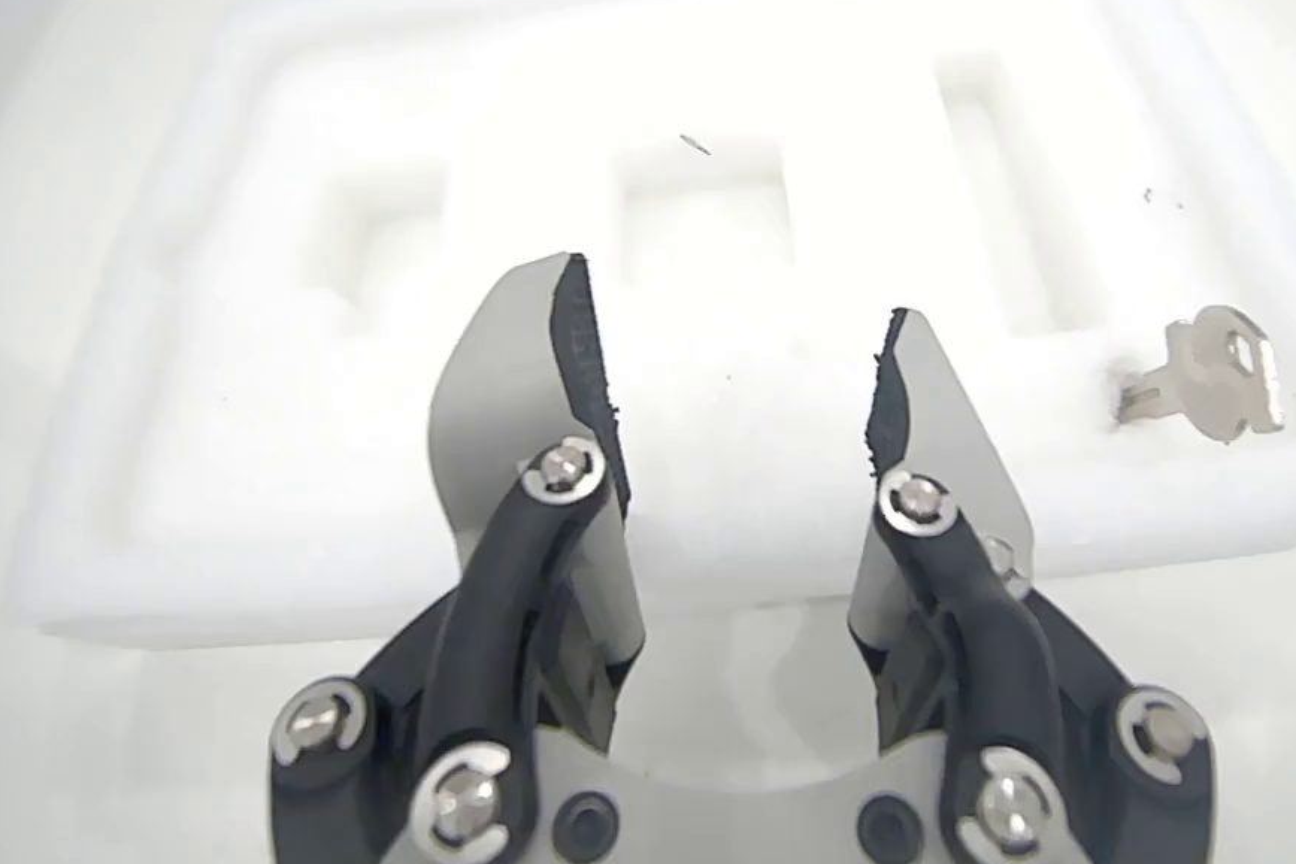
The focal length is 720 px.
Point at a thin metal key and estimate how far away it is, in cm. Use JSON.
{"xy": [1220, 378], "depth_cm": 13.7}
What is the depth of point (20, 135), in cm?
28.7
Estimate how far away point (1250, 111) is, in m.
0.227
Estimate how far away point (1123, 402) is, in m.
0.151
